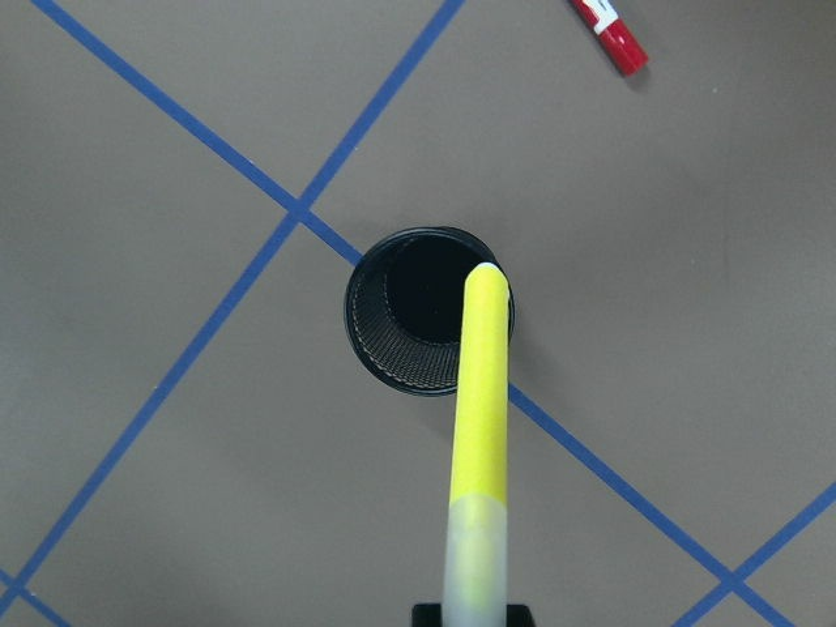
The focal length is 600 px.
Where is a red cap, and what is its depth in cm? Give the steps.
Pixel: (625, 51)
Edges: (608, 27), (638, 69)
Span in pixels = √((638 - 608)² + (69 - 27)²) = 52 px
Real span ≈ 3.1 cm
Distance from the camera = focal length × real span / span in pixels = 600 × 3.1 / 52 = 35.8 cm
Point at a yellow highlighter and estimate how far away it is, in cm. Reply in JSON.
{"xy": [474, 601], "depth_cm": 14.1}
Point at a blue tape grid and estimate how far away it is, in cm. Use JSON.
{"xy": [733, 580], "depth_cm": 41.9}
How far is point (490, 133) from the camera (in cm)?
38.5
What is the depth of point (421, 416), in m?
0.425
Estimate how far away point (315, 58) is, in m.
0.389
